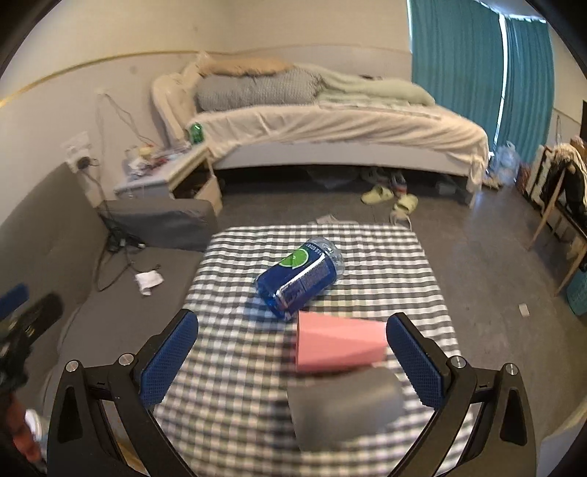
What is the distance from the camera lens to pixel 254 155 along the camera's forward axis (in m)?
1.25

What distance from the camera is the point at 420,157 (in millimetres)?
1117

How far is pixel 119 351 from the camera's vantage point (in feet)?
1.40

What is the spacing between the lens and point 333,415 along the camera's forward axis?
5.67 inches

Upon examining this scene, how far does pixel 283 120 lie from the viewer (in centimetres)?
112.6

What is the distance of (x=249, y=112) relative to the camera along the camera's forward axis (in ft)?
3.69

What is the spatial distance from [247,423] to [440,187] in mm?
1758

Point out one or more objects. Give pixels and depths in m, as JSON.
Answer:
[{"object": "pink tapered cup", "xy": [338, 347], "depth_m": 0.202}, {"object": "checked cloth-covered bench", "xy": [234, 385], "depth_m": 0.222}]

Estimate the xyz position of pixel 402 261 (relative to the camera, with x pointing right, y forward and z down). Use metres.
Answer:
(0.182, 0.346, 0.025)

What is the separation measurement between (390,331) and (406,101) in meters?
1.89

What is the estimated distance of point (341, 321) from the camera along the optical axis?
0.22m

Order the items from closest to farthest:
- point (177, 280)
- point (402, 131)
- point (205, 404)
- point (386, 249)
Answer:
point (205, 404) → point (386, 249) → point (177, 280) → point (402, 131)

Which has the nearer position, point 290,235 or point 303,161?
point 290,235

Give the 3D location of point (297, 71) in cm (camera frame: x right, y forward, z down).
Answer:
(2.9, 118.0, -116.8)

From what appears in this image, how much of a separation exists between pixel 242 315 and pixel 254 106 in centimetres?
128.8

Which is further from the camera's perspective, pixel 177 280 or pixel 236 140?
pixel 236 140

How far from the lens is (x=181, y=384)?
0.718ft

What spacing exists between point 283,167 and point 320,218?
73.3 cm
